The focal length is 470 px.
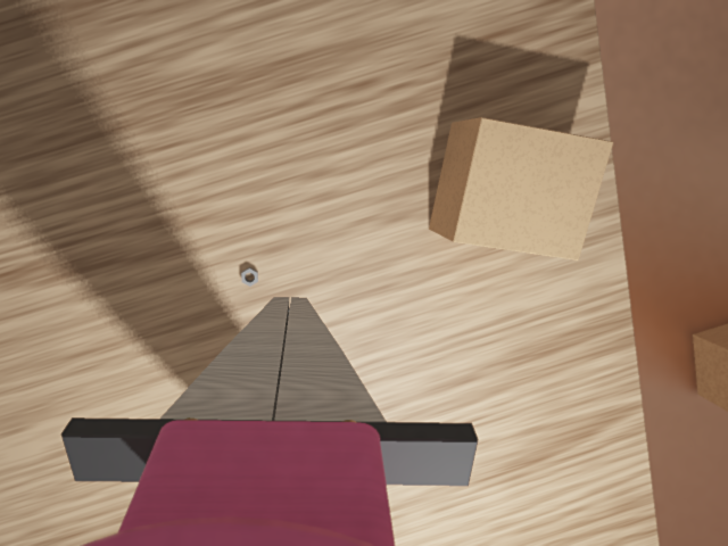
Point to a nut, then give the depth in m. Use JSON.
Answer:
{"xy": [249, 281], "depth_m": 0.464}

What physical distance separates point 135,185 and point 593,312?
1.642ft

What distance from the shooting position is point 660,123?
4.465 ft

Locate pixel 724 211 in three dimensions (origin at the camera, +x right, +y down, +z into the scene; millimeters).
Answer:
(1037, -180, 1463)

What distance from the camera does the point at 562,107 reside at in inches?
18.97

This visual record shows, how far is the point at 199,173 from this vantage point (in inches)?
17.11

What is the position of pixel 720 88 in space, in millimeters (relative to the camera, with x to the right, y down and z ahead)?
(959, -502, 1366)

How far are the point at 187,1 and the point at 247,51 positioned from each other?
6.4 centimetres

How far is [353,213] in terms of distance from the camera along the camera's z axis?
47.1cm

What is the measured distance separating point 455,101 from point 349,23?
0.405 feet

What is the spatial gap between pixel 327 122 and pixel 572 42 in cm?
24.7

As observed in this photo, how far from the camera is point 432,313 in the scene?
0.513m

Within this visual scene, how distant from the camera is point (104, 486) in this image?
19.54 inches

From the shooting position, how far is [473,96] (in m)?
0.463

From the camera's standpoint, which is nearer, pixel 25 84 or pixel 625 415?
pixel 25 84

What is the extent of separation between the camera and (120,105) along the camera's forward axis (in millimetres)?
408

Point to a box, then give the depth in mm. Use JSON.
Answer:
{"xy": [519, 187], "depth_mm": 418}
